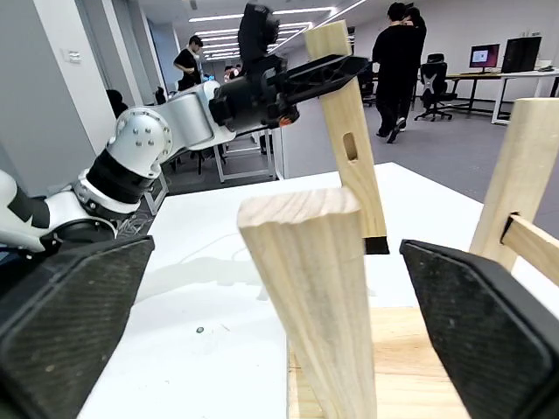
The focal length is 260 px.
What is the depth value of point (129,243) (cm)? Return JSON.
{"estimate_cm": 8.8}
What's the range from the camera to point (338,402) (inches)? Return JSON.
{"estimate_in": 6.0}
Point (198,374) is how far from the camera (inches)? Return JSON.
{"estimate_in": 10.6}
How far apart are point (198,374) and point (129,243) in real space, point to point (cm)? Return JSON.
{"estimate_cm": 24.5}
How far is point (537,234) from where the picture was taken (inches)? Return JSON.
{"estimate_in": 7.6}
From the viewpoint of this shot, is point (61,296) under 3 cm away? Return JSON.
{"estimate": false}
